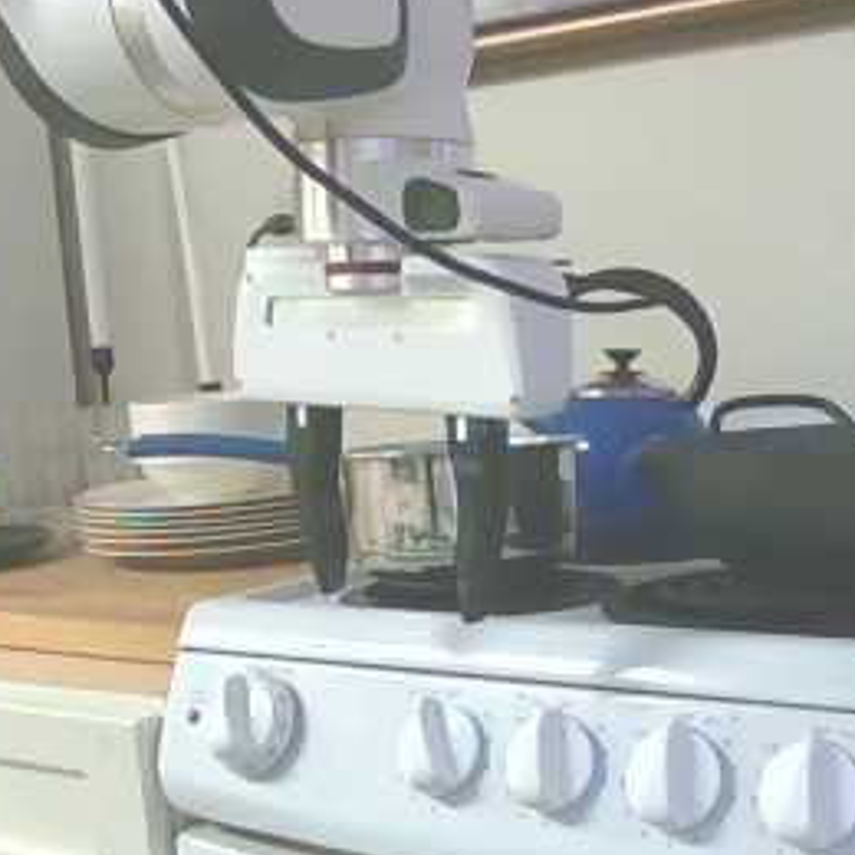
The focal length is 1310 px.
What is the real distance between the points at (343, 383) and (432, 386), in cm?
5.9
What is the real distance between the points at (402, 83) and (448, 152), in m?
0.037
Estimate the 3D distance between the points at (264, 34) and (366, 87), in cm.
5.8
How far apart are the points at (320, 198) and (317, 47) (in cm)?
9.1
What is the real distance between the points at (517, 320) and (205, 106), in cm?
15.5
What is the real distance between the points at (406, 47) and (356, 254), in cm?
9.8
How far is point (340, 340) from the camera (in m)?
0.638
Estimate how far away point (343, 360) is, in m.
0.638
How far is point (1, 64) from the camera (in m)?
0.575
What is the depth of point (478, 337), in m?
0.585
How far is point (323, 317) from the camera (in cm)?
64.6
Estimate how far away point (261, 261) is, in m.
0.666
